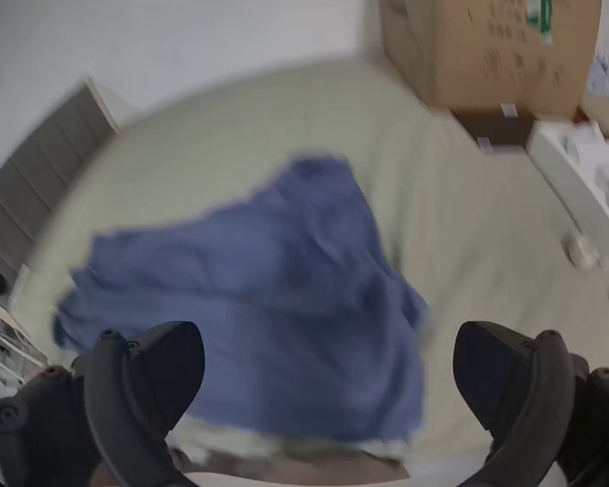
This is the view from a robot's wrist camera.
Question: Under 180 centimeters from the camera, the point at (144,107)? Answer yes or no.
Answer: Yes.

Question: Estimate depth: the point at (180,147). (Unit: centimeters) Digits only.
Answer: 61.5

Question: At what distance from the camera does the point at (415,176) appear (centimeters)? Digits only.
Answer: 36.1

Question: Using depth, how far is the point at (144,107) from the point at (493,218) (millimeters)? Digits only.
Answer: 1536

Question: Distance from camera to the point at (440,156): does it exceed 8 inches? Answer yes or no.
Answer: Yes.

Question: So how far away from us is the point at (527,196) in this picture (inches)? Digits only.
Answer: 11.3

